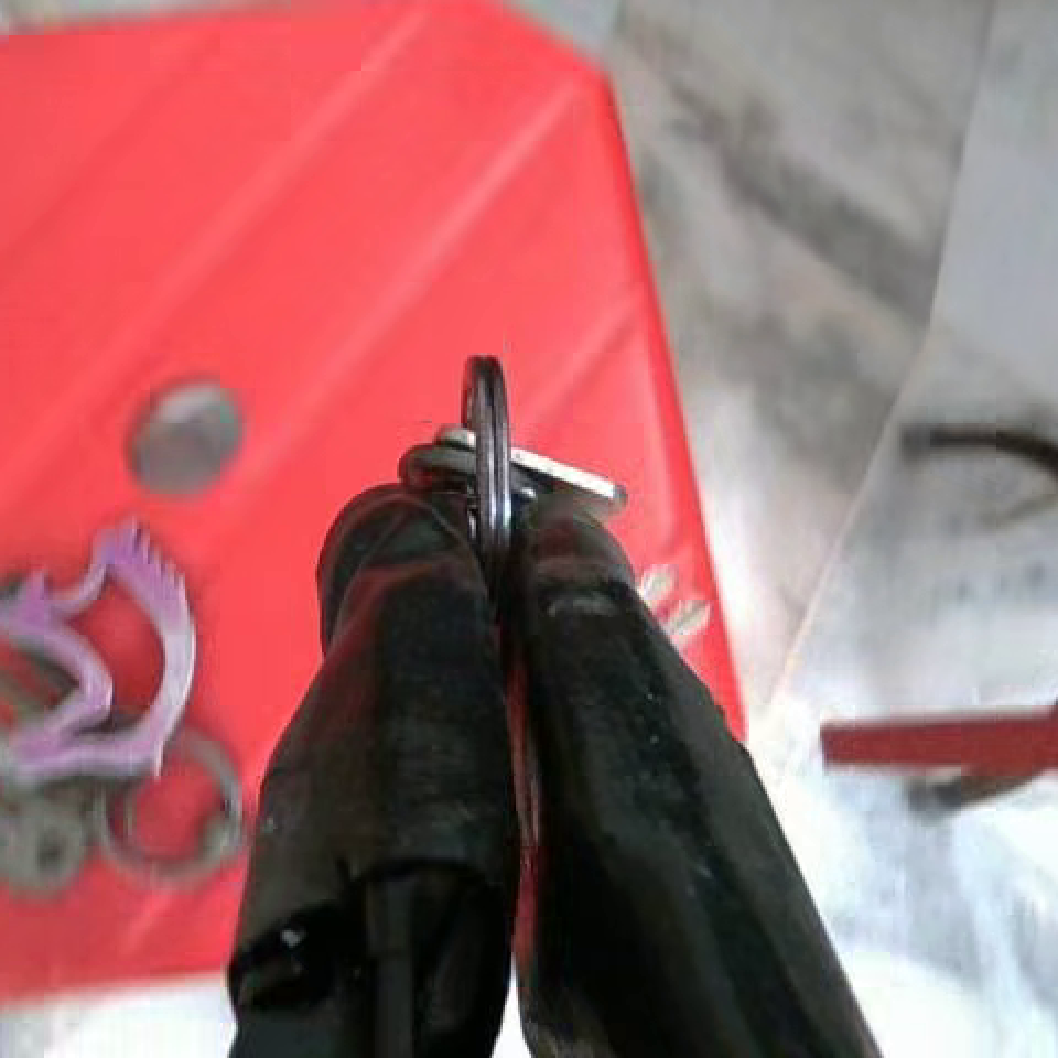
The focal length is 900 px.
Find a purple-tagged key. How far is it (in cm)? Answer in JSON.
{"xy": [58, 748], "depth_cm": 20.3}
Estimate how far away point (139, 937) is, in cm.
20.1
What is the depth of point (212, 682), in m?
0.215
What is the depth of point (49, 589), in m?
0.220
